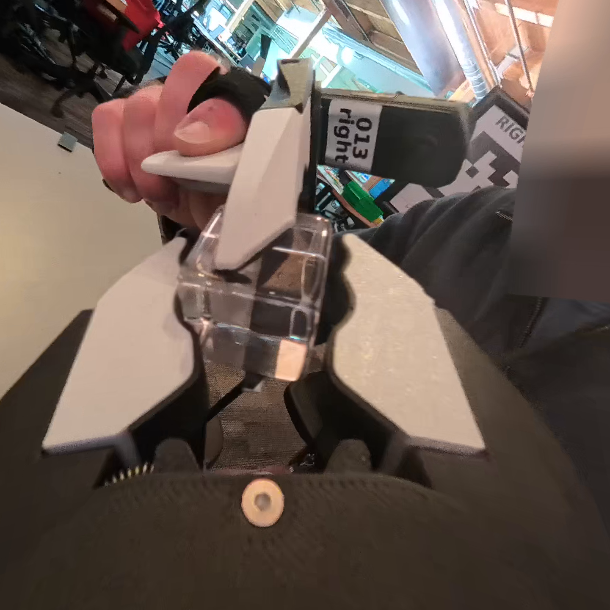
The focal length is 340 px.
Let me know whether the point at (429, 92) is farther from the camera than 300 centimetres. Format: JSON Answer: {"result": true}
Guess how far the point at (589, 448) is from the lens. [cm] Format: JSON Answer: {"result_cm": 24.0}
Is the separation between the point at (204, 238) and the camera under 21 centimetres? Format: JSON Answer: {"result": true}
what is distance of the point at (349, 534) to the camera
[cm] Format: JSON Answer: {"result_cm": 5.1}
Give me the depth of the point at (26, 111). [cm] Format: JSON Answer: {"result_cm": 149.1}
